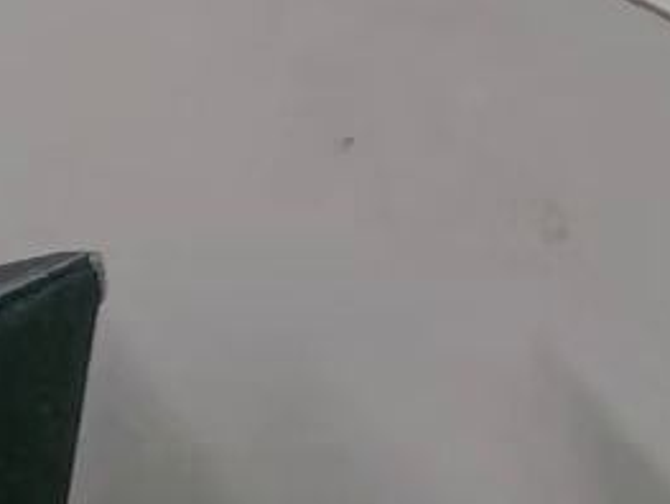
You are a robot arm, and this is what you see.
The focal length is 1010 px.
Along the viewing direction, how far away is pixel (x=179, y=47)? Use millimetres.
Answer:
152
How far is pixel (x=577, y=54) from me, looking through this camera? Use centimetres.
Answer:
17.9
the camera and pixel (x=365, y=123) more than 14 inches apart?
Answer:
No.
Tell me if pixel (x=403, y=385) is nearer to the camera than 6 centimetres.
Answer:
No.
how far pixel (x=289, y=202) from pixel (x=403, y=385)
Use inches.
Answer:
1.2
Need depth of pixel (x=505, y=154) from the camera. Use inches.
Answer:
6.3
